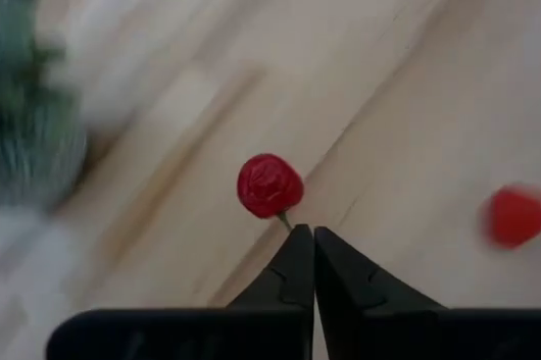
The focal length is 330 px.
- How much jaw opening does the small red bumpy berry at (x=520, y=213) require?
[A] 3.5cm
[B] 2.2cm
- A
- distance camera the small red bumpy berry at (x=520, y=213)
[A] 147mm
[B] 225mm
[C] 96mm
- A
